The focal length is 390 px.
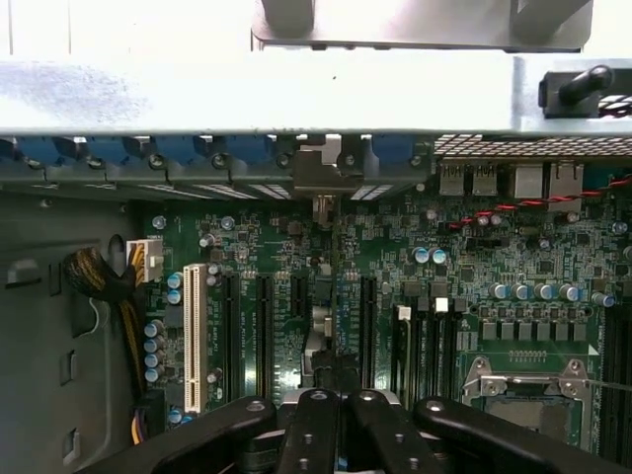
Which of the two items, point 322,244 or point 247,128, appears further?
point 322,244

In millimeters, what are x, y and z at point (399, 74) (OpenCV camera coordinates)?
(17, -34, 78)

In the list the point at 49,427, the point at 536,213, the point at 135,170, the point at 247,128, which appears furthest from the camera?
the point at 536,213

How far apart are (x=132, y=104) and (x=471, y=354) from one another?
0.220 meters

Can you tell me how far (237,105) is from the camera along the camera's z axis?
3.15 inches

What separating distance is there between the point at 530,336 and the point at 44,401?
247 mm

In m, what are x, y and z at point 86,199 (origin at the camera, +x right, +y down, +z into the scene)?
(-0.113, -0.021, 0.190)

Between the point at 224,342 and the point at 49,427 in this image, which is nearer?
the point at 49,427

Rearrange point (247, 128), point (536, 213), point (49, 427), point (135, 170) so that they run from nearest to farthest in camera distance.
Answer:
1. point (247, 128)
2. point (135, 170)
3. point (49, 427)
4. point (536, 213)

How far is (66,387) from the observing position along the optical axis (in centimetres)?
17.9

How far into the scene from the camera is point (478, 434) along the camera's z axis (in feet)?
0.290

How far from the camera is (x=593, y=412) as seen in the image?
22.8 cm

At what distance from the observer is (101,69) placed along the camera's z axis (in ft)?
0.262

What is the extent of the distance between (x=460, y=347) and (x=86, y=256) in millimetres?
204

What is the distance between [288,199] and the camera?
230 millimetres

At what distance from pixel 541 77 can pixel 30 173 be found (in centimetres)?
14.6

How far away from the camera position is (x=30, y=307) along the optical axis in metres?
0.155

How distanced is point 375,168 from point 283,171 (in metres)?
0.029

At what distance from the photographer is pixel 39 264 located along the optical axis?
6.32 inches

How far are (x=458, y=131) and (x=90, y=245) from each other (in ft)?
0.603

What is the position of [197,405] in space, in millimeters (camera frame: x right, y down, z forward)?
(-68, 95, 224)

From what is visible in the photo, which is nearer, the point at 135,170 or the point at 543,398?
the point at 135,170

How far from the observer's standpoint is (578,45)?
0.235 meters
